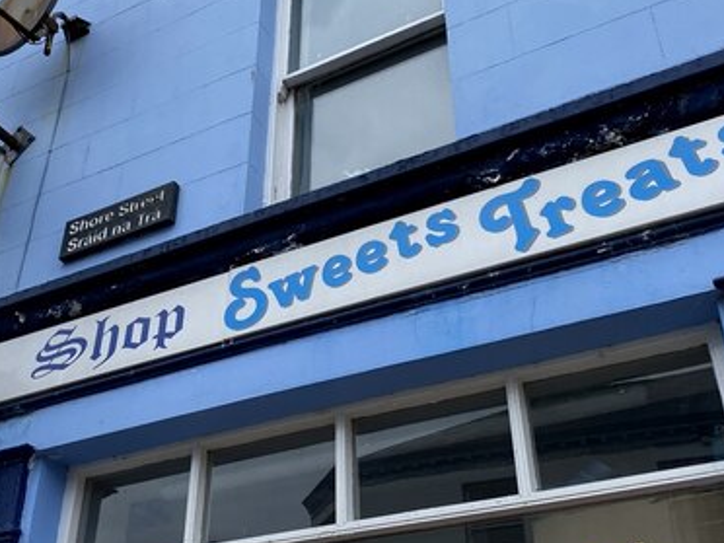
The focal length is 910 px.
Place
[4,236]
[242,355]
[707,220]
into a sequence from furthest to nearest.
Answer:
[4,236]
[242,355]
[707,220]

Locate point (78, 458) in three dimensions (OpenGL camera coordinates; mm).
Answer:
(-1339, -886, -4222)

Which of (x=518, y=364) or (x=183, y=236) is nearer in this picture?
(x=518, y=364)

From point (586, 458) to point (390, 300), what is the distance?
0.92 metres

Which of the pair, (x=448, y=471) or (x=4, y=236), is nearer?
(x=448, y=471)

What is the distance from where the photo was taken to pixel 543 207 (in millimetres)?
3468

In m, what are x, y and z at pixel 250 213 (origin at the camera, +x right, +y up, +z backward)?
(-0.52, 0.27, -4.17)

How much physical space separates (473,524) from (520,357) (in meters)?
0.62

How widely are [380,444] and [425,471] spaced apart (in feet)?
0.83

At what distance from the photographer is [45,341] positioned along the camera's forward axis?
175 inches

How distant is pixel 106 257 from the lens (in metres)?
4.71

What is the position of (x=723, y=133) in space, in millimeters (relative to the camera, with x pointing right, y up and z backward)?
(1234, 477, -3275)

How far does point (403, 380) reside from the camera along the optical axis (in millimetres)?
3590

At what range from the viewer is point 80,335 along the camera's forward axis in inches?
172

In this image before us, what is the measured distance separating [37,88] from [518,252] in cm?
390

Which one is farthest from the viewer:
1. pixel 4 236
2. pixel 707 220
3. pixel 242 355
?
pixel 4 236

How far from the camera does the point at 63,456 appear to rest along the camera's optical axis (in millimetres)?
4191

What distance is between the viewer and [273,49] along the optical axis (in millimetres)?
5234

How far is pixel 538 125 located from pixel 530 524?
4.81 feet

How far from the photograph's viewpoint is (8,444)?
4.27m

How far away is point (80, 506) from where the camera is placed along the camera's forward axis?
422 centimetres

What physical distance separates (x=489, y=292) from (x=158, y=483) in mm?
1795

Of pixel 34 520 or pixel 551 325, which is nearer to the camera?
pixel 551 325
